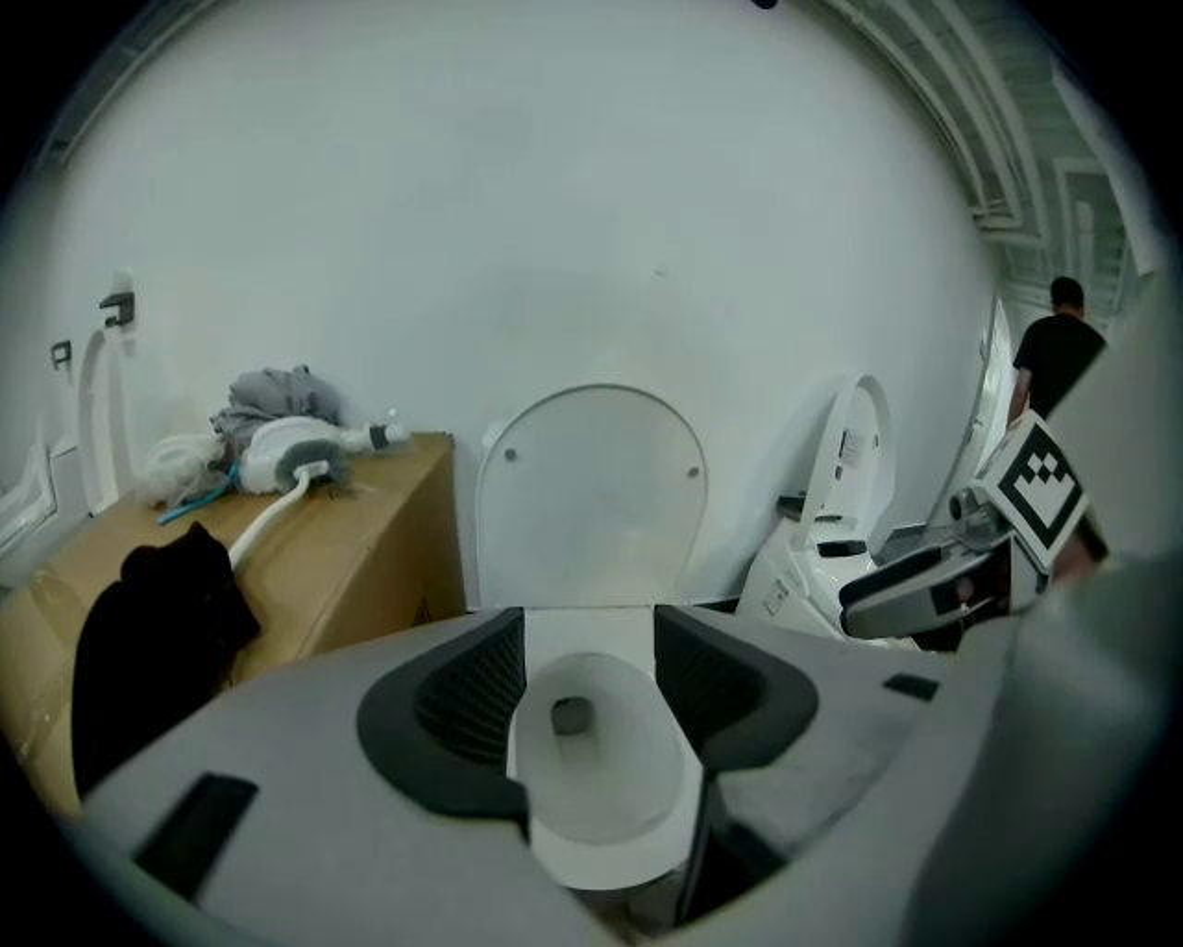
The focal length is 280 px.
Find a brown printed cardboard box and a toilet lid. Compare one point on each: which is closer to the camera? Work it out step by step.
Brown printed cardboard box: pixel (363, 563), depth ≈ 23.3 cm
Toilet lid: pixel (594, 481), depth ≈ 40.3 cm
Depths: 23.3 < 40.3
Closer to the camera: brown printed cardboard box
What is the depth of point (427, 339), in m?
0.469
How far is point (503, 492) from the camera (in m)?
0.381
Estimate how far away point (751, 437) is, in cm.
70.5
